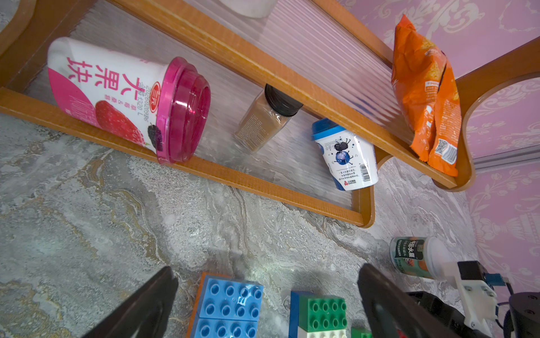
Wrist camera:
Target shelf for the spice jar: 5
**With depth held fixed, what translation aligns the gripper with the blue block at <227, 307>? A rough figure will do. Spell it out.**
left: two inches / down: five inches

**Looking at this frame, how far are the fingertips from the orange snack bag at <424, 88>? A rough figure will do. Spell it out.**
eight inches

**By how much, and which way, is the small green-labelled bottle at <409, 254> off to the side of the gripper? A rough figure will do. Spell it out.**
right: ten inches

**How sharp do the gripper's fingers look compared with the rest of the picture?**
The dark gripper fingers in the foreground are blurry, while the items beyond them look sharper.

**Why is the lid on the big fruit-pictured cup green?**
The lid on that cup is actually pink, not green.

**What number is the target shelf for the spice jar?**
Shelf 5

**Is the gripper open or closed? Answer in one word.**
Open

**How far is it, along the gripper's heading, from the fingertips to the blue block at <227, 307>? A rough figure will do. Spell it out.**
two inches

